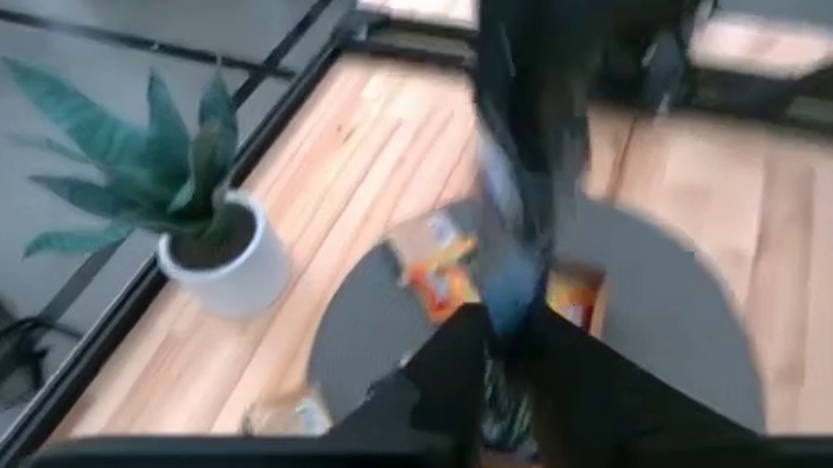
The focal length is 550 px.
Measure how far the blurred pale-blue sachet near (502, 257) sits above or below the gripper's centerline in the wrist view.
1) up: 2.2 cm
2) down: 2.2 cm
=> 1
